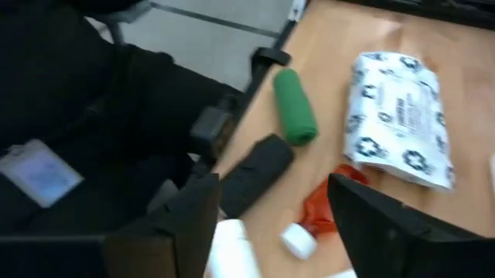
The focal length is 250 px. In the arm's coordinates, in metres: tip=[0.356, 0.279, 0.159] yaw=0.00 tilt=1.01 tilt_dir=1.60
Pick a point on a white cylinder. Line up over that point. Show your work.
White cylinder: at (233, 249)
Spot straight below the gripper: (267, 261)
Error right in the picture ≈ -0.029 m
Error up in the picture ≈ 0.002 m
Picture right, in the arm's axes = (cos(yaw), sin(yaw)) = (cos(0.00), sin(0.00)) = (1.000, 0.000)
Picture up, in the arm's axes = (-sin(yaw), cos(yaw)) = (0.000, 1.000)
Move = error right × picture right + error up × picture up = -0.029 × (1.000, 0.000) + 0.002 × (0.000, 1.000) = (-0.029, 0.002) m
Goal = tip + move = (0.356, 0.279) + (-0.029, 0.002) = (0.327, 0.281) m
Distance to move = √((-0.029)² + 0.002²) = 0.029 m
Lined up before the move (within 0.02 m)? 0.029 ≥ 0.02, so no
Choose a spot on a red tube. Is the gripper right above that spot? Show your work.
Red tube: at (319, 210)
Spot straight below the gripper: (267, 261)
Error right in the picture ≈ 0.050 m
Error up in the picture ≈ 0.040 m
Picture right, in the arm's axes = (cos(yaw), sin(yaw)) = (cos(0.00), sin(0.00)) = (1.000, 0.000)
Picture up, in the arm's axes = (-sin(yaw), cos(yaw)) = (0.000, 1.000)
Move = error right × picture right + error up × picture up = 0.050 × (1.000, 0.000) + 0.040 × (0.000, 1.000) = (0.050, 0.040) m
Goal = tip + move = (0.356, 0.279) + (0.050, 0.040) = (0.406, 0.319) m
Distance to move = √(0.050² + 0.040²) = 0.064 m
Lined up (within 0.02 m)? 0.064 ≥ 0.02, so no
